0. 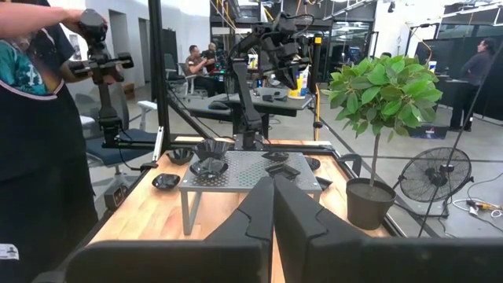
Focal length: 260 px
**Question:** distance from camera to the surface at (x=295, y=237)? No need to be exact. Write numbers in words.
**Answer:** seven centimetres

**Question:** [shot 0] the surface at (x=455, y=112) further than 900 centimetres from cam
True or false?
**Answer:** false

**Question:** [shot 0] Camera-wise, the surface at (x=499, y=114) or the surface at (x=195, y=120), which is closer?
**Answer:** the surface at (x=195, y=120)

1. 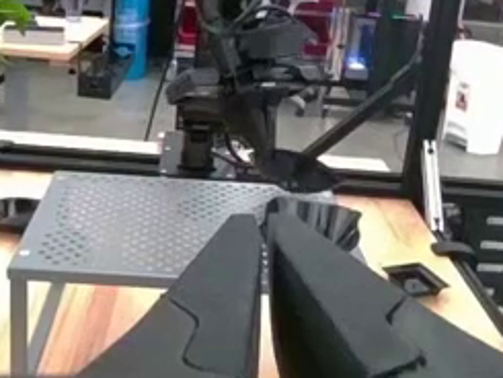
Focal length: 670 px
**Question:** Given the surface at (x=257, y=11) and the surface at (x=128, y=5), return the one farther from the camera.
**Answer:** the surface at (x=128, y=5)

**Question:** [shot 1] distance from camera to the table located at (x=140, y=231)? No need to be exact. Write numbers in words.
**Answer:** sixty-four centimetres

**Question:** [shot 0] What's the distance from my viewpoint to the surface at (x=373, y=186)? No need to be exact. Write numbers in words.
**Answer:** sixty-seven centimetres

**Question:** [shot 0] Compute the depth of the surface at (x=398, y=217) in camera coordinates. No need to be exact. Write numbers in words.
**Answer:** two hundred seven centimetres

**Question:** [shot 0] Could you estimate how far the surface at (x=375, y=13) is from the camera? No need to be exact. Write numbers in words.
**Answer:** four hundred seventy-five centimetres

